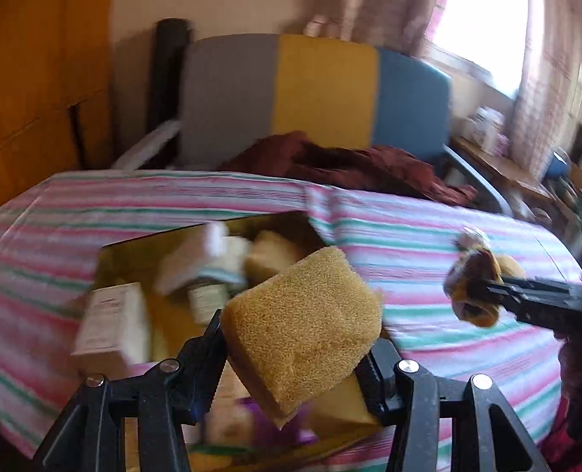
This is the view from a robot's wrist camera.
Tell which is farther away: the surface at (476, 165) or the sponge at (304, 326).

the surface at (476, 165)

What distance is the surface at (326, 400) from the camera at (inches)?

8.4 in

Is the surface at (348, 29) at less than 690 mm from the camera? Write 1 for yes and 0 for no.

0

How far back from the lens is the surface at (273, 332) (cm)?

7.7 cm

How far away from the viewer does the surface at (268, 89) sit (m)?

0.880 m

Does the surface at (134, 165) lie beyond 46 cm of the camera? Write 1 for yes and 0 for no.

1

